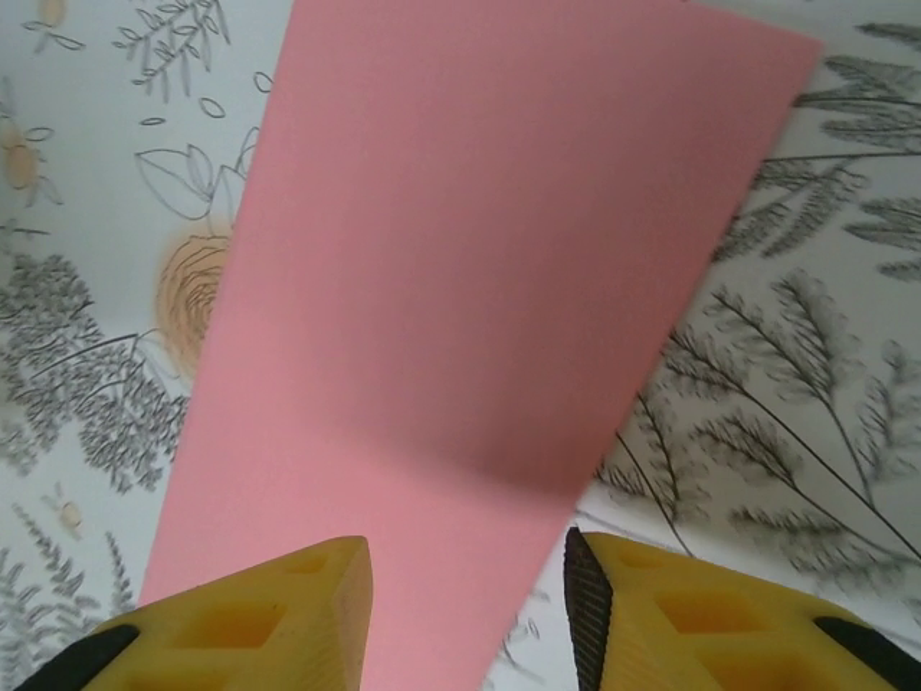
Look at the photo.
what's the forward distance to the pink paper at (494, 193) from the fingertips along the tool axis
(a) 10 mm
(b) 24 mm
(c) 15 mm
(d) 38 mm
(d)
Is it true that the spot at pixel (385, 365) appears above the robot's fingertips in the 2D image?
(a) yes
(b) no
(a)
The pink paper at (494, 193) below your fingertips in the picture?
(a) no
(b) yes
(a)
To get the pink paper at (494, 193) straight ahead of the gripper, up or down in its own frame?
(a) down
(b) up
(b)
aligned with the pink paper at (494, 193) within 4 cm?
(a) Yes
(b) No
(b)
